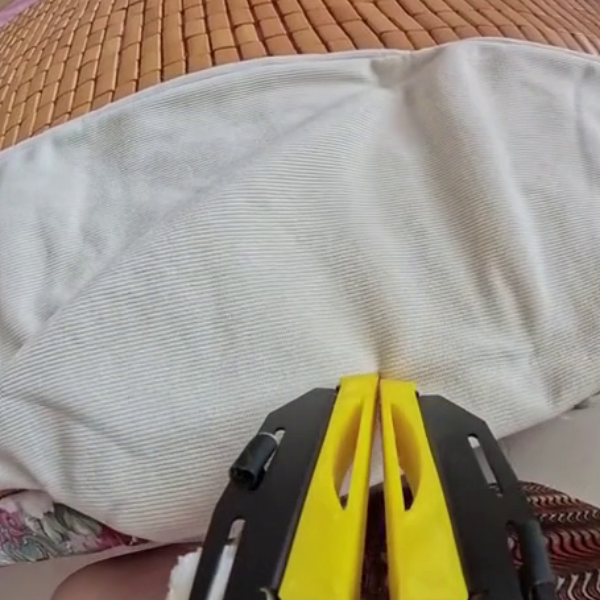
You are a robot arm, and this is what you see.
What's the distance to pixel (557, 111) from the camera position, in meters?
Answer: 0.242 m
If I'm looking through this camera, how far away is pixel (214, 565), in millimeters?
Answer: 61 mm
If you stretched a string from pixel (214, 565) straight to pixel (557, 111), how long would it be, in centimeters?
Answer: 35.9 cm
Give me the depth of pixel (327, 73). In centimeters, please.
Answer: 24.7 cm
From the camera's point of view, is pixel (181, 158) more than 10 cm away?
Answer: Yep
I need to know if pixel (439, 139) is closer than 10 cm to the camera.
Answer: Nope
